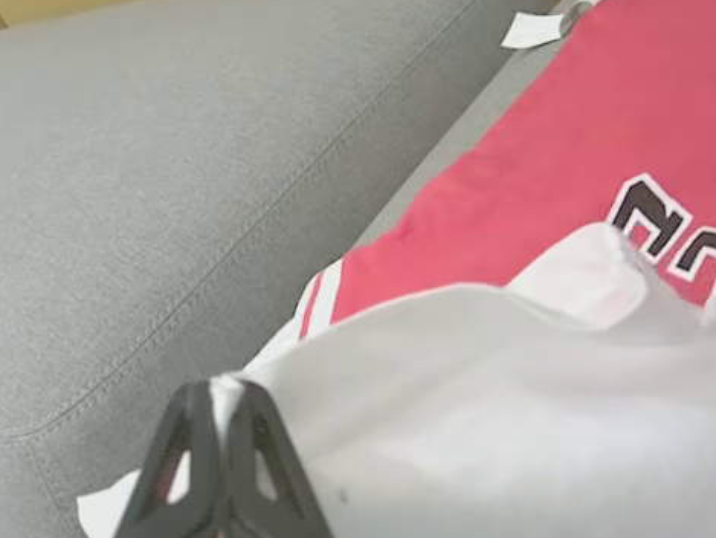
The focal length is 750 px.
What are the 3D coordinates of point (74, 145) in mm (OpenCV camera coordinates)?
(-222, -99, 569)

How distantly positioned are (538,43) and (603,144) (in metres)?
0.14

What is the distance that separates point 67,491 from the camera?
1.243ft

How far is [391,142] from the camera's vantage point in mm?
502

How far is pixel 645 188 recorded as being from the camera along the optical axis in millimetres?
269

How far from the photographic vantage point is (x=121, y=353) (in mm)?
396

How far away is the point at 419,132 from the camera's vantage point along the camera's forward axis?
1.689 ft

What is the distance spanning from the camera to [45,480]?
37.9 cm

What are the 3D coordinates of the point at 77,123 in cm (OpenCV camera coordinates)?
(-23.2, -12.3, 60.2)

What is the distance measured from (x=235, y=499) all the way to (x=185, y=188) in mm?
408

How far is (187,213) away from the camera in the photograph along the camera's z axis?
452mm

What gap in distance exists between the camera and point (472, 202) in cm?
30.6

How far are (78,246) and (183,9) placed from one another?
0.39 meters

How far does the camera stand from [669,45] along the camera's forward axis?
337mm

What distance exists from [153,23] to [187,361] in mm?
468

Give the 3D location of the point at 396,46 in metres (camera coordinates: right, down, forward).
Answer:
(0.023, -0.150, 0.533)

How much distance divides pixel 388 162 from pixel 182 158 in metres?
0.14

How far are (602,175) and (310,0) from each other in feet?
1.32
